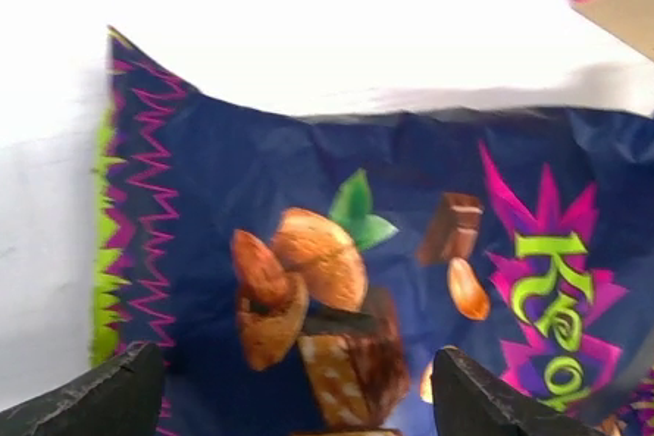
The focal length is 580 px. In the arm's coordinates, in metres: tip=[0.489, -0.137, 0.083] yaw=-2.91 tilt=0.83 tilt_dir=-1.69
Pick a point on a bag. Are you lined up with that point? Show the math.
Bag: at (299, 260)
Where the gripper would land if it went straight down: (291, 359)
Gap right in the picture ≈ 0.002 m
Gap up in the picture ≈ 0.026 m
Picture right, in the arm's axes = (cos(yaw), sin(yaw)) = (cos(-2.91), sin(-2.91)) = (-0.973, -0.230)
Picture up, in the arm's axes = (-sin(yaw), cos(yaw)) = (0.230, -0.973)
Move = gap right × picture right + gap up × picture up = 0.002 × (-0.973, -0.230) + 0.026 × (0.230, -0.973) = (0.004, -0.026) m
Target = tip + move = (0.489, -0.137) + (0.004, -0.026) = (0.493, -0.163) m
Length of the move = √(0.004² + (-0.026)²) = 0.026 m
Lined up (within 0.02 m)? 0.026 ≥ 0.02, so no
